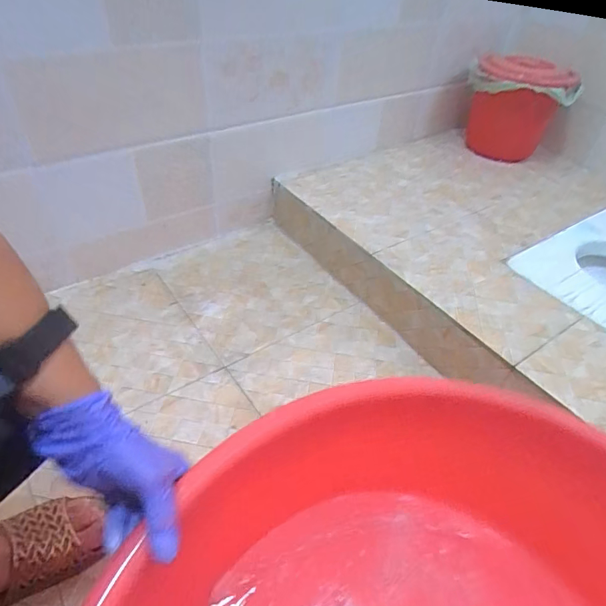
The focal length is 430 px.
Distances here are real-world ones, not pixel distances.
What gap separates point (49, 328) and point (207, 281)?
542mm

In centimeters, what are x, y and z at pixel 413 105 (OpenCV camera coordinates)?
(26.6, -47.6, 104.6)

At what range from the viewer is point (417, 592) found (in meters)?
0.476

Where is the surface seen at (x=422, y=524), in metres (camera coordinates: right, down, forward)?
(0.142, 0.265, 0.520)

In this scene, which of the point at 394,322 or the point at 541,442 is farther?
the point at 394,322

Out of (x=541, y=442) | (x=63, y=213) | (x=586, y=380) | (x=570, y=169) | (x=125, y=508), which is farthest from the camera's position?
(x=570, y=169)

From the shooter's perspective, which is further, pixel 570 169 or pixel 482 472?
pixel 570 169

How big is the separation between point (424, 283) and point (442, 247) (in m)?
0.118

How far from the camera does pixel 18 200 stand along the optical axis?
636 millimetres

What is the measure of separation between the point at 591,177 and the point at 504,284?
0.517 metres

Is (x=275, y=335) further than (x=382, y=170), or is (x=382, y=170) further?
(x=382, y=170)

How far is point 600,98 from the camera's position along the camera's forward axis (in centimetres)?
95.1

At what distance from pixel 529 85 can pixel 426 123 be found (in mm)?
247

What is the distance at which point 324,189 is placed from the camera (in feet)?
2.989

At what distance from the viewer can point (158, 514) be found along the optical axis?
31.4 cm

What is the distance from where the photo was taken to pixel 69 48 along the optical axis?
2.216 feet

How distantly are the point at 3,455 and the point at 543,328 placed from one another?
2.244 feet

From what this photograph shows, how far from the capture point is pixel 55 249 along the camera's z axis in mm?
704

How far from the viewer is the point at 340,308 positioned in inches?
32.58

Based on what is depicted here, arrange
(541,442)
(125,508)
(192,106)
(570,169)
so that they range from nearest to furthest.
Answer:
(125,508) → (541,442) → (192,106) → (570,169)

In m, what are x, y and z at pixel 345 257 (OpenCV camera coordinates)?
(0.080, -0.085, 0.824)

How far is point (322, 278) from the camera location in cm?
87.2

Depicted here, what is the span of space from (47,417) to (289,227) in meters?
0.690
